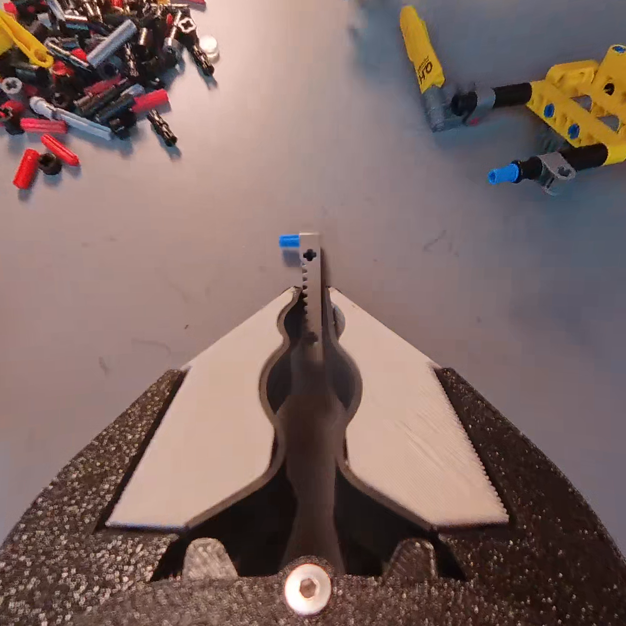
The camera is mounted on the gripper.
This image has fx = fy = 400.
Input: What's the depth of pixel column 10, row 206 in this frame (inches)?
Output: approx. 6.3in
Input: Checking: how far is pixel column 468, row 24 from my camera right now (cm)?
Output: approx. 19.5cm
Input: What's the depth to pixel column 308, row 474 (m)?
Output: approx. 0.138m
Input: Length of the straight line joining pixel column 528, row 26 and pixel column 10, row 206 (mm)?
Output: approx. 242mm
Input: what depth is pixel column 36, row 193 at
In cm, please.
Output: approx. 16.2cm
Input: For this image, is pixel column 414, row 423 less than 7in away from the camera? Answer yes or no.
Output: yes
